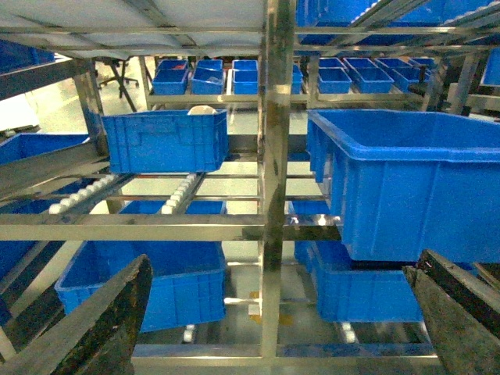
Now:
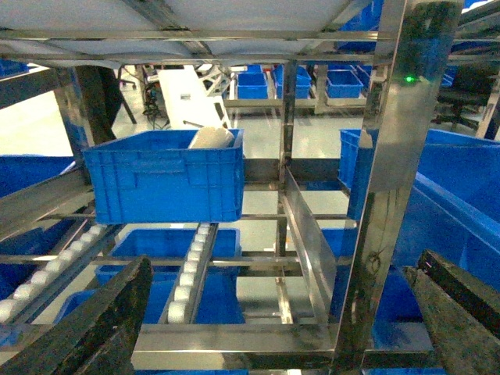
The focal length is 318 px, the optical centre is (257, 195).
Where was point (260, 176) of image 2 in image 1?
[242, 150]
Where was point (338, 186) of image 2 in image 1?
[307, 157]
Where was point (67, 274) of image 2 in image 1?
[91, 200]
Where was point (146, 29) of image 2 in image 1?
[144, 25]
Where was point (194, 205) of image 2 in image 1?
[184, 158]
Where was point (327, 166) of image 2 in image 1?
[298, 141]
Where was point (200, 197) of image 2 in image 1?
[188, 152]
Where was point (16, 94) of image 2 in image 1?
[49, 77]
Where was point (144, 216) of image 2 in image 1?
[146, 167]
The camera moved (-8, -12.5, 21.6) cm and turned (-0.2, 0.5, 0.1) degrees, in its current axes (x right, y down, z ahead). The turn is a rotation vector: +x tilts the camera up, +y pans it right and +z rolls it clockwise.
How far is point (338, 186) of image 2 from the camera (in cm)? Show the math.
In image 1: (307, 157)
Lens distortion: small
Without the rotation = (307, 157) rotated by (0.2, -0.5, -0.1) degrees = (304, 156)
Shift in x = 304 − 338 = -34 px
Pixels from centre = 304 − 257 = 47 px
Depth = (focal length × move right − pixels from centre × move ahead) ÷ shift = (318 × (-8) − 47 × 21.6) ÷ (-34) = (-2544 − 1015.2) ÷ (-34) = -3559.2 ÷ (-34) = 104.7 cm
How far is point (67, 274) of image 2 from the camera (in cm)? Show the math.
In image 1: (91, 200)
Lens distortion: small
Without the rotation = (91, 200) rotated by (0.2, -0.5, -0.1) degrees = (87, 199)
Shift in y = 199 − 274 = -75 px
Pixels from centre = 199 − 195 = 4 px
Depth = (focal length × move down − pixels from centre × move ahead) ÷ shift = (318 × (-12.5) − 4 × 21.6) ÷ (-75) = (-3975 − 86.4) ÷ (-75) = -4061.4 ÷ (-75) = 54.2 cm
